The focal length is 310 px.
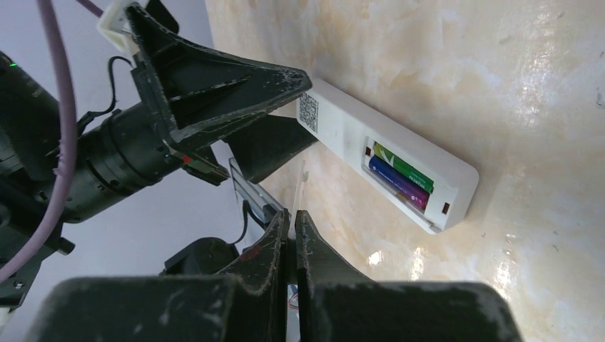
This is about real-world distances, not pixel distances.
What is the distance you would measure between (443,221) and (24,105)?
24.8cm

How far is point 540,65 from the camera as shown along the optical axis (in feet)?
0.360

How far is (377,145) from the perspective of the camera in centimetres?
17.3

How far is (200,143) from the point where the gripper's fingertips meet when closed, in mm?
76

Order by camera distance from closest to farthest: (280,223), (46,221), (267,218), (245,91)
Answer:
(280,223) → (245,91) → (46,221) → (267,218)

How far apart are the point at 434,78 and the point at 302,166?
18.0 centimetres

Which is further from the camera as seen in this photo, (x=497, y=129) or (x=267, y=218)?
(x=267, y=218)

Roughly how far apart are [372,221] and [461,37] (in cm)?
14.0

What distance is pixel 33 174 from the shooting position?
0.653ft

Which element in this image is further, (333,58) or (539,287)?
(333,58)

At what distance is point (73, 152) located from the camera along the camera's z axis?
0.669 ft

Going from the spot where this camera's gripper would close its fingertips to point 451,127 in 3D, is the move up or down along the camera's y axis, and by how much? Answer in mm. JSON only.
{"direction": "up", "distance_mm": 43}

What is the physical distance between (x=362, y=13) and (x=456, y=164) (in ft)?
0.348

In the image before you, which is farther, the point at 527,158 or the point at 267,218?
the point at 267,218

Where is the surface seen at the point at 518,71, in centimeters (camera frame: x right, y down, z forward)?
(8.3, -3.9, 11.7)

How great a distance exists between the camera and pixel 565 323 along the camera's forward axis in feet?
0.416

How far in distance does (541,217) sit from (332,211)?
0.184 metres

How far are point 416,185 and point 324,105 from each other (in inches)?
3.44

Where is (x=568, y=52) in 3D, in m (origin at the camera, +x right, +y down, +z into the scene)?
(0.089, -0.040, 0.102)

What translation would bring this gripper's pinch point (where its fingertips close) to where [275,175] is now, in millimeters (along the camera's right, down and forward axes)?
(-32, -17, 263)

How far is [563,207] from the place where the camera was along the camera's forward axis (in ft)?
0.378

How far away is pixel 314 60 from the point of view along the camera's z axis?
0.246 m

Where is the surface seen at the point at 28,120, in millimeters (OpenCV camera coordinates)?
(-169, -33, 188)

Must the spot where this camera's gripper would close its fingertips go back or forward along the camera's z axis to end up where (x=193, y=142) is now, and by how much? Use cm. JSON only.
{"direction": "forward", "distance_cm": 3.0}

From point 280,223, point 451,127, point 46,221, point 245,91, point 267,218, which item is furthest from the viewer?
point 267,218

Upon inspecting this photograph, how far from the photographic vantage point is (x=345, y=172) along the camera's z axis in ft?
0.822

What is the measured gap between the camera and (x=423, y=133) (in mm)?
167
